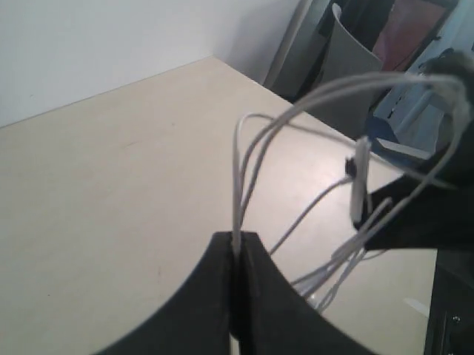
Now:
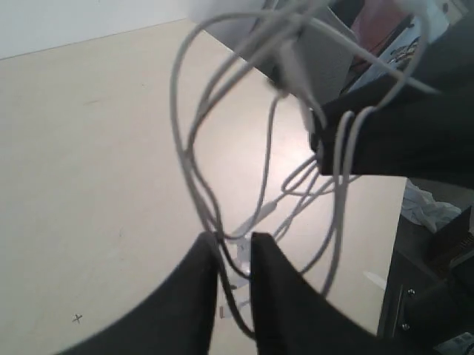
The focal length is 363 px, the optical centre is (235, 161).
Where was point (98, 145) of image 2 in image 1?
[136, 185]
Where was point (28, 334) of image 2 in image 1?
out of view
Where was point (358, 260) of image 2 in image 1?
[398, 287]
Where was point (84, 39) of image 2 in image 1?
[118, 86]
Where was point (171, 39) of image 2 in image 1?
[198, 77]
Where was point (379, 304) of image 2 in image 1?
[423, 333]
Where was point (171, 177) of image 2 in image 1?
[204, 212]
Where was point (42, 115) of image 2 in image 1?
[84, 161]
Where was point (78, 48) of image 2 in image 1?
[113, 95]
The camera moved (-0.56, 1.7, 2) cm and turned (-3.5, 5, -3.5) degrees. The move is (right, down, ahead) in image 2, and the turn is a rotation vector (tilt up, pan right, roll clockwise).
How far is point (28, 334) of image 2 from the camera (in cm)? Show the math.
In image 1: out of view, so can't triangulate
Depth ≈ 35.0 cm
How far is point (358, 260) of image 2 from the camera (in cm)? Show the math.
In image 1: (398, 287)
Lens distortion: small
Corrected for the turn = (398, 287) rotated by (3.5, -5, 3.5) degrees = (352, 267)
Shift in y = 267 − 260 = 7 px, too small to triangulate
Depth ≈ 61.5 cm
